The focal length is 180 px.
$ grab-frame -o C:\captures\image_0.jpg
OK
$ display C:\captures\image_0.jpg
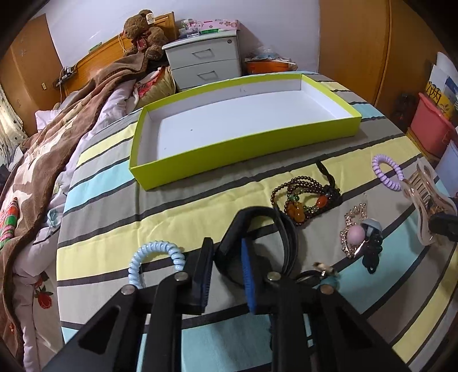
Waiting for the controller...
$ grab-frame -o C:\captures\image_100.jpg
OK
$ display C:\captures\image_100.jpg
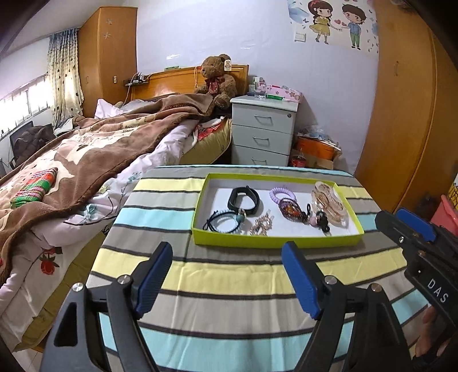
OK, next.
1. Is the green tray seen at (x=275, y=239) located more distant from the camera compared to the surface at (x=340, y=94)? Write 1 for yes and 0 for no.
0
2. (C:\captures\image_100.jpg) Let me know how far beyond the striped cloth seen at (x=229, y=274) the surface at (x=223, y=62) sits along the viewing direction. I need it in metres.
0.752 metres
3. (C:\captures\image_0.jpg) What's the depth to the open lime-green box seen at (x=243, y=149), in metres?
0.160 metres
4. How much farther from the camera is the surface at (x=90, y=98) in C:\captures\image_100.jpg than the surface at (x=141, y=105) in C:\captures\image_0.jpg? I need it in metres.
0.804 metres
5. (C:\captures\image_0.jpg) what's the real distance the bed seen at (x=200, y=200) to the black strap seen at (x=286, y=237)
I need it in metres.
0.081 metres
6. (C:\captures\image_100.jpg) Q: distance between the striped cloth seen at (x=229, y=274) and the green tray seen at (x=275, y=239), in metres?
0.077 metres
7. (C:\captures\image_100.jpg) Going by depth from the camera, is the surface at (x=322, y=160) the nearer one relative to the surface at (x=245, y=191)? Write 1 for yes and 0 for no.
0
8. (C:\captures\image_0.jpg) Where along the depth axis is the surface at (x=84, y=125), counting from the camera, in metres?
0.504 metres
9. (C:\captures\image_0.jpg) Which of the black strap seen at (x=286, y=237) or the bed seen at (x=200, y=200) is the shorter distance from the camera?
The black strap
